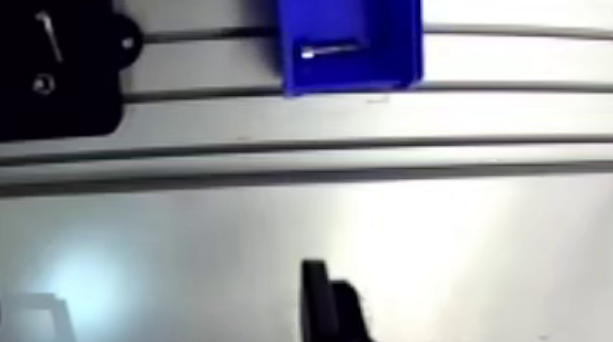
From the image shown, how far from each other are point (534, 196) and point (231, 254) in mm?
285

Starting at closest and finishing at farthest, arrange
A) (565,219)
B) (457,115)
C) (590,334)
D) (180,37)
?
(180,37)
(457,115)
(565,219)
(590,334)

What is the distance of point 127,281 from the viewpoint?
571mm

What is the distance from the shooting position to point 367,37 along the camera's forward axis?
51.1 cm

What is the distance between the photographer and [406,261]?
584mm

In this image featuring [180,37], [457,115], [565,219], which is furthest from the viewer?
[565,219]

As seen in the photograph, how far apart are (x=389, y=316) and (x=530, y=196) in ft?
0.583

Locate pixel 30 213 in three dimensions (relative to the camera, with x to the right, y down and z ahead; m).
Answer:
(-0.249, 0.037, 0.538)

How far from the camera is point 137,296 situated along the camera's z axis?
579 millimetres

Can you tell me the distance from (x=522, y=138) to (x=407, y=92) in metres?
0.121

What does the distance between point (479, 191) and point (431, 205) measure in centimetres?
4.6

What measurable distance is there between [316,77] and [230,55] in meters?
0.076

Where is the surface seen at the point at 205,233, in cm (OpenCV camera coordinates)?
(-8.9, 5.5, 55.7)

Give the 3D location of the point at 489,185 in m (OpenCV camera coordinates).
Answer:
(0.165, 0.012, 0.561)

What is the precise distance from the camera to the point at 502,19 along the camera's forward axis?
1.688 feet

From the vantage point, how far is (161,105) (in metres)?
0.523

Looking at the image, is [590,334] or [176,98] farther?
[590,334]

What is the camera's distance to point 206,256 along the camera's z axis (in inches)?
22.32

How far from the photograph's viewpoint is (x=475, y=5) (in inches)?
20.04

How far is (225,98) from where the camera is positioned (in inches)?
20.68

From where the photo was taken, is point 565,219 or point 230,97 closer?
point 230,97

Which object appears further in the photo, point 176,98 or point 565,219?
point 565,219

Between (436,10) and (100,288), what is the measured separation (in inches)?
15.44
